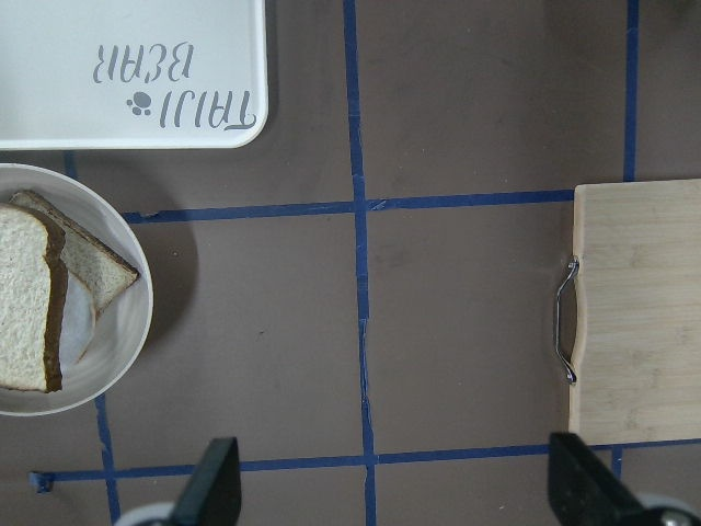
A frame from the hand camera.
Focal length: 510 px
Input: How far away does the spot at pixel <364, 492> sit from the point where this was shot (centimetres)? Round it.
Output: 48 cm
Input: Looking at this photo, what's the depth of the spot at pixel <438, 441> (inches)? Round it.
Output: 19 in
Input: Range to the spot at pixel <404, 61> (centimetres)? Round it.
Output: 42 cm
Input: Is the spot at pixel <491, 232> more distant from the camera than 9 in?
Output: yes
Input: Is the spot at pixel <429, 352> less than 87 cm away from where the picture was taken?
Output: yes
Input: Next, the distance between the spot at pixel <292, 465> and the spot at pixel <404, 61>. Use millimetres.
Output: 374 mm
